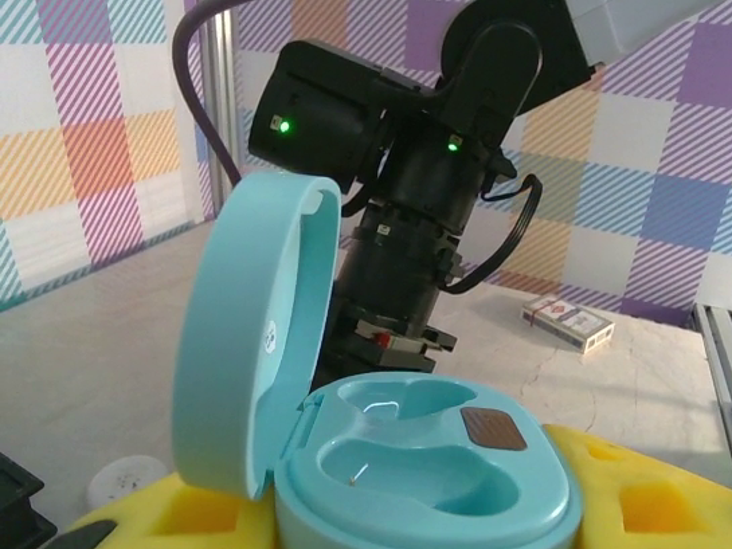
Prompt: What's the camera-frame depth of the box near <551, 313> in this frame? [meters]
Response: 0.606 m

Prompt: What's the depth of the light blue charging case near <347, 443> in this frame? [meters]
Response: 0.071 m

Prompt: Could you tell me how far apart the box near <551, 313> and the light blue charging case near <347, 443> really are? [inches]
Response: 22.0 in

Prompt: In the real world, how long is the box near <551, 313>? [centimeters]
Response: 9.9 cm

